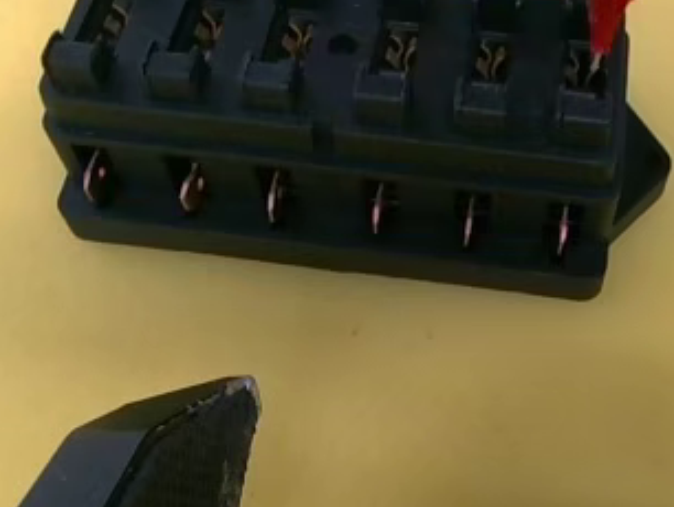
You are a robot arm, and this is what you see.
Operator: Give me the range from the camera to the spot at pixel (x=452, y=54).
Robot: 14.3 centimeters.
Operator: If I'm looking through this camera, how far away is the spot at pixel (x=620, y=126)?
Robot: It's about 13.2 centimeters away.
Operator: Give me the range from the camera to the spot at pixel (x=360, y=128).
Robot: It's about 13.7 centimeters away.
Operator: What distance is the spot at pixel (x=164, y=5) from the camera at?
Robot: 15.2 centimeters from the camera.
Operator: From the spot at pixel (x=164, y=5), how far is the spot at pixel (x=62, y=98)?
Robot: approx 2.3 centimeters
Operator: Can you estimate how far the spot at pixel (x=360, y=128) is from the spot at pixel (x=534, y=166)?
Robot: About 2.7 centimeters apart.
